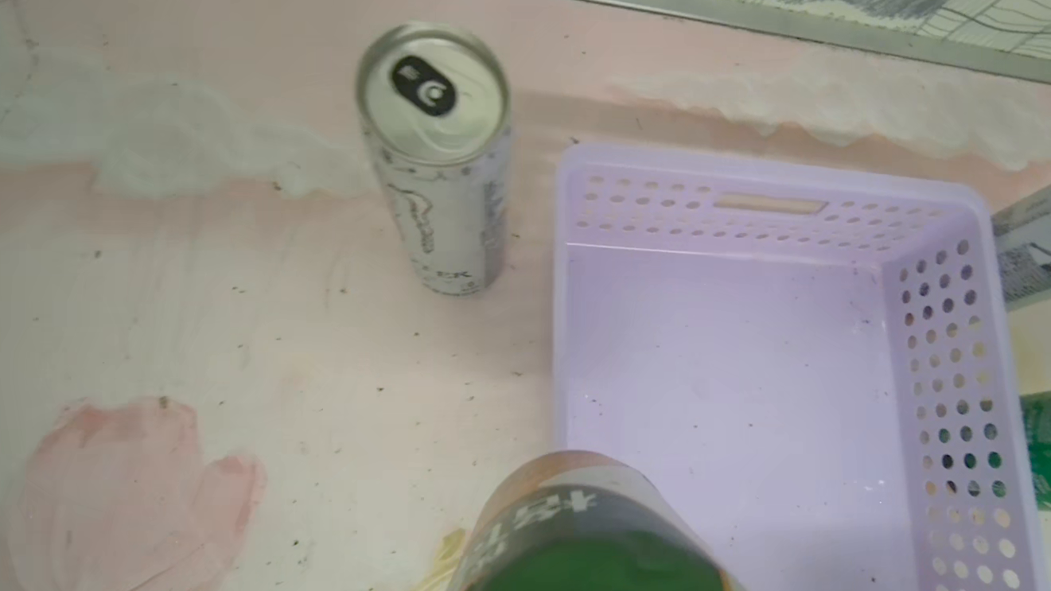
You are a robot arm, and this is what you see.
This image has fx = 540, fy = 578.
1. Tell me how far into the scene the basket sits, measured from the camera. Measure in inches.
About 14.1 inches.
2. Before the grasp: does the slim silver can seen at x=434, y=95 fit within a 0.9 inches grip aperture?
no
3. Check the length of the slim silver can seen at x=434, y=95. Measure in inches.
About 5.0 inches.
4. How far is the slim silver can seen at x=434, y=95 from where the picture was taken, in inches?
Close to 7.6 inches.
